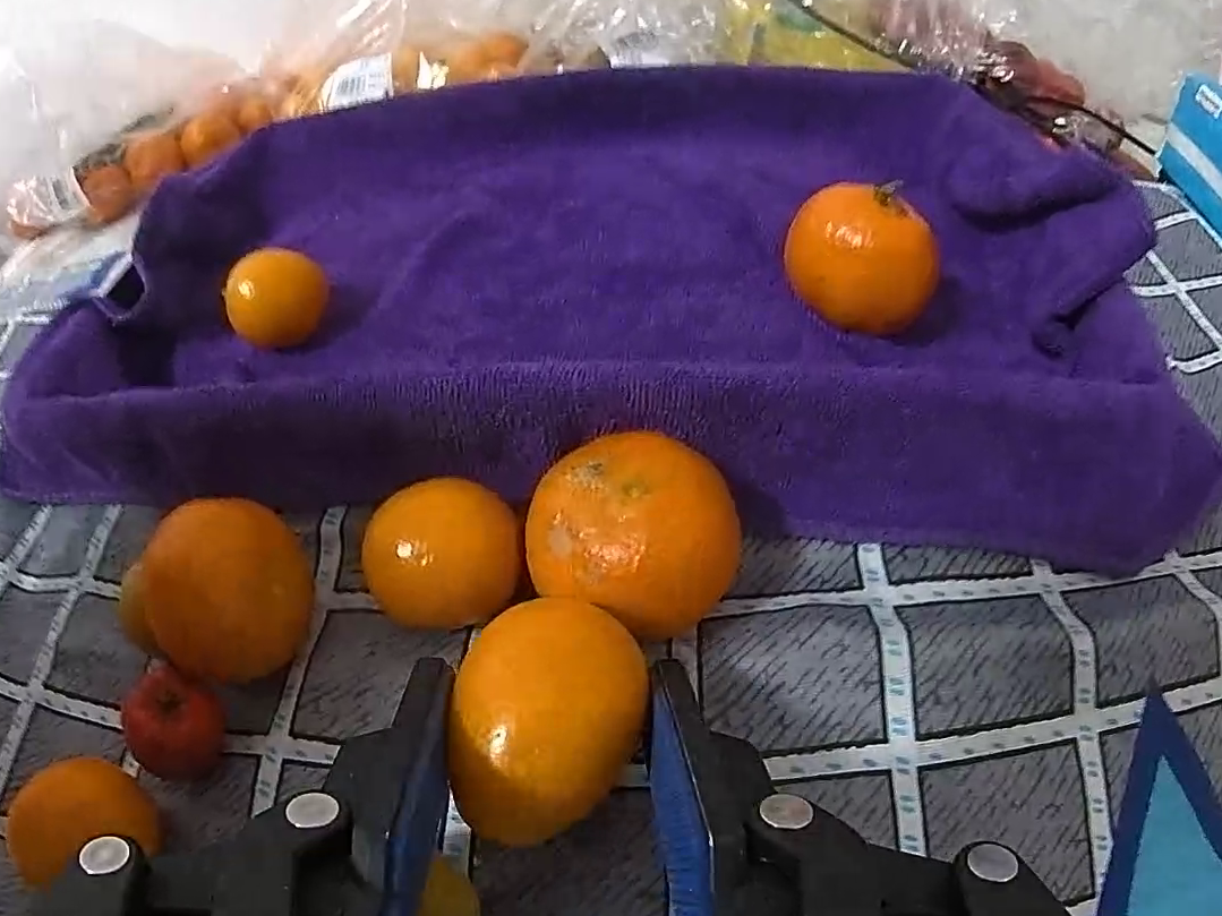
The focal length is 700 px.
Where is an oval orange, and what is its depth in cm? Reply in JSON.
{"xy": [545, 720], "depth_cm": 10.0}
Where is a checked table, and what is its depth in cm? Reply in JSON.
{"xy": [967, 671], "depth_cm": 11.8}
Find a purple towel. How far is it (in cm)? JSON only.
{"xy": [603, 275], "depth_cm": 21.4}
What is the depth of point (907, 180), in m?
0.23
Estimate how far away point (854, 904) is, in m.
0.06
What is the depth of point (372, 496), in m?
0.16
